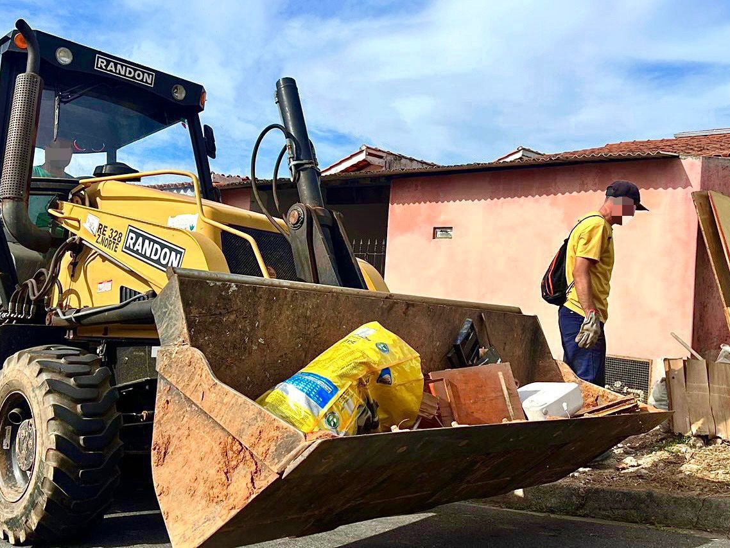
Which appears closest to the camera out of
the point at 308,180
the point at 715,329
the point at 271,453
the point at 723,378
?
the point at 271,453

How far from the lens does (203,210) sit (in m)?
4.70

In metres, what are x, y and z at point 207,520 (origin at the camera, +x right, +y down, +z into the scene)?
(-0.57, 0.89, 3.03)

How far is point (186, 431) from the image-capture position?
3.23 m

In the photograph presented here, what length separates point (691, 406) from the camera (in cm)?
631

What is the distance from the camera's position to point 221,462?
3057mm

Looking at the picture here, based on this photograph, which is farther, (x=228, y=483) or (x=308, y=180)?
(x=308, y=180)

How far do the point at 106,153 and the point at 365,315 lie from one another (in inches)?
103

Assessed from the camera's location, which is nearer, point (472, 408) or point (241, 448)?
point (241, 448)

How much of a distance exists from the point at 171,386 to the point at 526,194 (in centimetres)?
934

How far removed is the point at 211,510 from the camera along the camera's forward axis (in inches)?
120

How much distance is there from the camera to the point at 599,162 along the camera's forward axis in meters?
11.2

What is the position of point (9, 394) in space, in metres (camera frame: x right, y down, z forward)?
(-1.83, 0.62, 4.31)

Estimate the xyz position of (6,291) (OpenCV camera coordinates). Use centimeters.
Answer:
(-232, 11, 542)

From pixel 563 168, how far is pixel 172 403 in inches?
363

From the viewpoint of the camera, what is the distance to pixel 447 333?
4.67 metres

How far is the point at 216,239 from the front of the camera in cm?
463

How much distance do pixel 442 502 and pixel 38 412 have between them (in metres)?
1.96

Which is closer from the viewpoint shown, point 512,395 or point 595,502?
point 512,395

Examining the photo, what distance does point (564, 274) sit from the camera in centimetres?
585

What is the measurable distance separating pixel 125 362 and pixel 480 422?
207cm

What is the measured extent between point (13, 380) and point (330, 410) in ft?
6.23

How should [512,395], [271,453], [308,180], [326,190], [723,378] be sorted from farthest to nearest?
[326,190]
[723,378]
[308,180]
[512,395]
[271,453]
